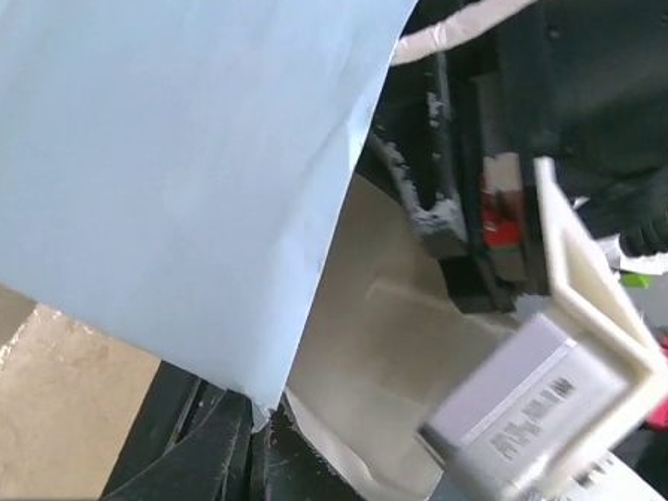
- distance camera point (567, 108)
- 14.0 centimetres.
- distance camera point (121, 376)
- 37.3 centimetres.
- distance camera point (376, 39)
- 14.9 centimetres.
